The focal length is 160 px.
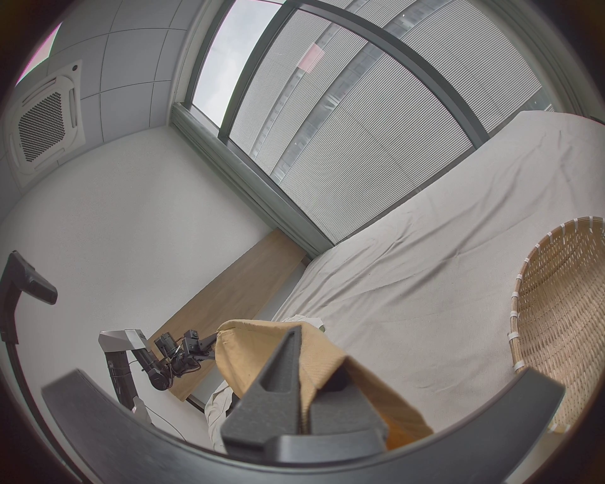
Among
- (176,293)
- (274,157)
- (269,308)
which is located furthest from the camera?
(274,157)

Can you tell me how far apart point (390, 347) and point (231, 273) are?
1109mm

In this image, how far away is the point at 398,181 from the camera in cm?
96.7

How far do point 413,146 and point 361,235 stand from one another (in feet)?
2.24

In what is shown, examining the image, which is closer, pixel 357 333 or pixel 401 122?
pixel 357 333

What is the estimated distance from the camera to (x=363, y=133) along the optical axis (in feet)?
3.01

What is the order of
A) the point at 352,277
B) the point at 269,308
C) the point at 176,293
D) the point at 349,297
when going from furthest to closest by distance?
1. the point at 269,308
2. the point at 176,293
3. the point at 352,277
4. the point at 349,297

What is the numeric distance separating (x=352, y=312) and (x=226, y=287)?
89.8cm

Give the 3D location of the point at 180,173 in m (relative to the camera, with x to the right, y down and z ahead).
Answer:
(-1.215, -0.688, 1.315)

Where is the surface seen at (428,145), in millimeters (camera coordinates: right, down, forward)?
(781, -604, 756)

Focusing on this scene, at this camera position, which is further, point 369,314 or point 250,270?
point 250,270

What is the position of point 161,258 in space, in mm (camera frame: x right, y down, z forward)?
(-1018, 111, 948)

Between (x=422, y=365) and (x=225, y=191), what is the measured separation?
180.9cm

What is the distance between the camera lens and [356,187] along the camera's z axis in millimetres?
1138

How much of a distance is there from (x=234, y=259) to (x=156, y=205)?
2.768 feet

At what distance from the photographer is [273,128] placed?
120.5cm

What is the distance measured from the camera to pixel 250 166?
4.744 ft

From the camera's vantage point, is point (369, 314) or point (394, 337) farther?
point (369, 314)

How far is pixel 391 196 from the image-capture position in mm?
1039

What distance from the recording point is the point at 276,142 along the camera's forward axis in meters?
1.27

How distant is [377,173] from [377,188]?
0.11 m

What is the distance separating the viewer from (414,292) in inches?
14.29

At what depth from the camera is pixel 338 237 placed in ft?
4.71
